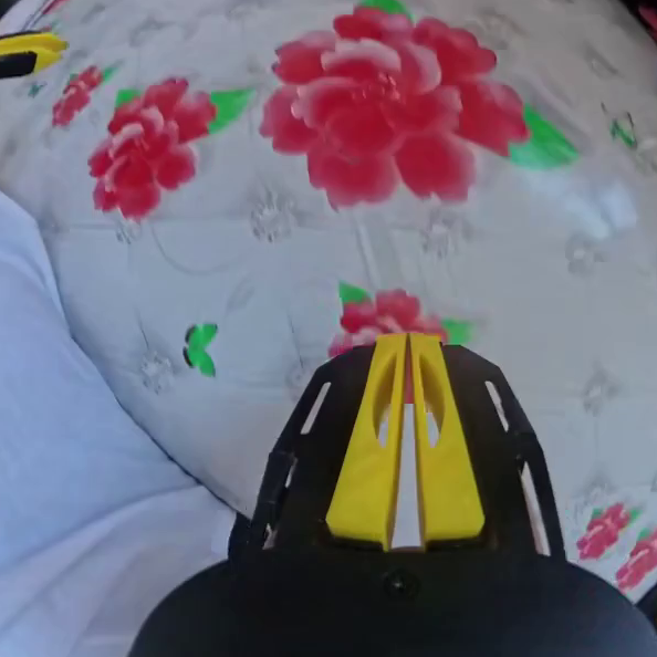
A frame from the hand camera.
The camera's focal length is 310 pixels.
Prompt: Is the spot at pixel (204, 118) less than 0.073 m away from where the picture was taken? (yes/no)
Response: No.

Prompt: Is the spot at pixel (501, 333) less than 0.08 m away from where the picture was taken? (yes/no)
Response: No.

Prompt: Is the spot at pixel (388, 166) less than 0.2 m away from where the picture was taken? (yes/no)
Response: Yes.

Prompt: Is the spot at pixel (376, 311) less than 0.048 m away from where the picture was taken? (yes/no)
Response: No.

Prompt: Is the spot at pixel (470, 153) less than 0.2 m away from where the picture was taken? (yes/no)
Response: Yes.

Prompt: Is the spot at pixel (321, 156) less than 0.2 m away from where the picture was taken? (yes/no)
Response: Yes.

